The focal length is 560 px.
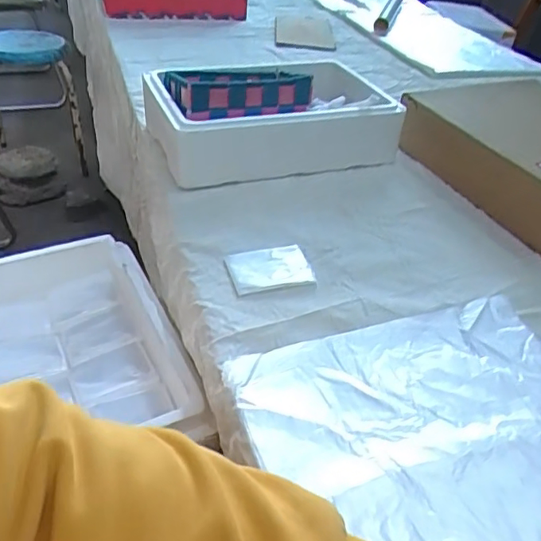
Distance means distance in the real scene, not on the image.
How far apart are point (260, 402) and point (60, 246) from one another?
38.0 centimetres

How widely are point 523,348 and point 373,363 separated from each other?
14.8cm

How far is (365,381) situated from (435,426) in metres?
0.067

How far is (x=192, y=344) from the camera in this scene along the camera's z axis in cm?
54.3

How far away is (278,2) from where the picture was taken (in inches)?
57.70

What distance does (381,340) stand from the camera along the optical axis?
51.3 cm

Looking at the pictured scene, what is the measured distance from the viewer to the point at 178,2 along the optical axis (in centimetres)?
124.9

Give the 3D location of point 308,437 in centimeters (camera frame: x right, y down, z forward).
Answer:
(2.9, 13.0, 43.0)

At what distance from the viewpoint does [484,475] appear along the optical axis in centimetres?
41.8

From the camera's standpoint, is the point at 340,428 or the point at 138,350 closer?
the point at 340,428

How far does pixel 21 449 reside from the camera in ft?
0.798

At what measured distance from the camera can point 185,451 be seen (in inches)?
11.50

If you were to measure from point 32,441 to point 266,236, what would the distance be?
0.412 m

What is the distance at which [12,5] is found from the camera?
193.9 centimetres

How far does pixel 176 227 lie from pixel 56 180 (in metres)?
1.084

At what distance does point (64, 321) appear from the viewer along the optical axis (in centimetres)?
67.5

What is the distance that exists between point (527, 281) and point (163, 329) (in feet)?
1.311

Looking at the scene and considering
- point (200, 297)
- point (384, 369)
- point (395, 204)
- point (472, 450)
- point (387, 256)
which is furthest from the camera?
point (395, 204)

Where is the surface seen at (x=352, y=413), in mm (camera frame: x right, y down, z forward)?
(67, 117, 454)

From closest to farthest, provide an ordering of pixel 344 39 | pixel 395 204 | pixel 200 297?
pixel 200 297, pixel 395 204, pixel 344 39

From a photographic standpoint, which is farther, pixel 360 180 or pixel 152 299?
pixel 360 180

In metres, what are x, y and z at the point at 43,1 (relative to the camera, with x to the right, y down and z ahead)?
(-0.778, -0.920, 1.904)

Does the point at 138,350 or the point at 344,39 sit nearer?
the point at 138,350
